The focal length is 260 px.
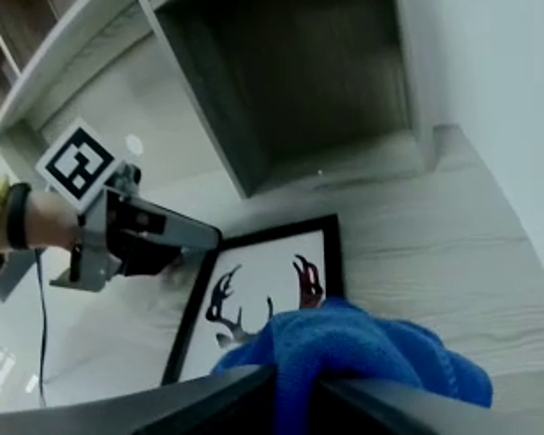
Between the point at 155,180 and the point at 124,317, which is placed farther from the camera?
the point at 155,180

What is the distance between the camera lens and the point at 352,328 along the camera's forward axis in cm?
9.3

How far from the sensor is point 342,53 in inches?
13.43

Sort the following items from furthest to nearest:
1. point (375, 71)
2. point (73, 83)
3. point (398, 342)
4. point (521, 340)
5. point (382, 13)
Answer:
point (73, 83) → point (375, 71) → point (382, 13) → point (521, 340) → point (398, 342)

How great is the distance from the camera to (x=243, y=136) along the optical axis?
0.397m

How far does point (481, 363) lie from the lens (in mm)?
122

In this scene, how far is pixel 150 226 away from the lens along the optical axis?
10.01 inches

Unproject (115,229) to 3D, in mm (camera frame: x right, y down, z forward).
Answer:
(-155, 11, 245)

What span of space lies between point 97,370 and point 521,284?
408mm

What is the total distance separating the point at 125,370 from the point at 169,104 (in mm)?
445

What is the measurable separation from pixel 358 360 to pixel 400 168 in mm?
280

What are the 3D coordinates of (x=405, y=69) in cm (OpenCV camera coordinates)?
(17.0, -19.4, 29.5)

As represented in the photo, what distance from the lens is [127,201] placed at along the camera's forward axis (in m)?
0.240

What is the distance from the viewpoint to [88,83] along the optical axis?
0.474 m

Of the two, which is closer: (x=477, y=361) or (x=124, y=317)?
(x=477, y=361)

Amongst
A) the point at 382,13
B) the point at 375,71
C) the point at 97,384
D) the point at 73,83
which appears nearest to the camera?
the point at 97,384

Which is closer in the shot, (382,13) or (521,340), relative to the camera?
(521,340)

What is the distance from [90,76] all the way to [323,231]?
0.552 metres

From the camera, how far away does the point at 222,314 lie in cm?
23.0

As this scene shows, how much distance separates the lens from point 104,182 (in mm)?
223

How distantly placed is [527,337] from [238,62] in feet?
1.546

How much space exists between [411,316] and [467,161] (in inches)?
8.57

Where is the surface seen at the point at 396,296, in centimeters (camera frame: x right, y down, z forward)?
(9.5, 6.1, 18.5)
